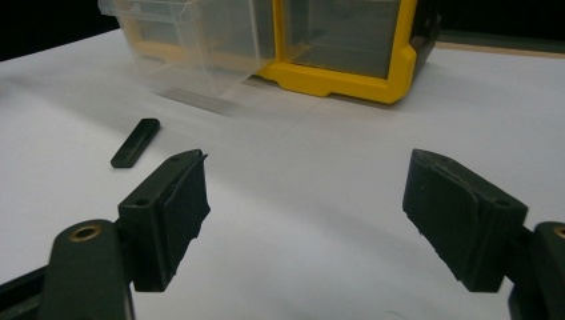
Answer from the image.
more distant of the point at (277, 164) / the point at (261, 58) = the point at (261, 58)
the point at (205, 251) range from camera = 6.4in
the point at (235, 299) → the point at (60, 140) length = 9.1in
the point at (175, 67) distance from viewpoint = 10.6in
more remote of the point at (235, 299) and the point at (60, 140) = the point at (60, 140)
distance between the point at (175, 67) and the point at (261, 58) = 3.4in
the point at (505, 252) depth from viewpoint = 2.7in
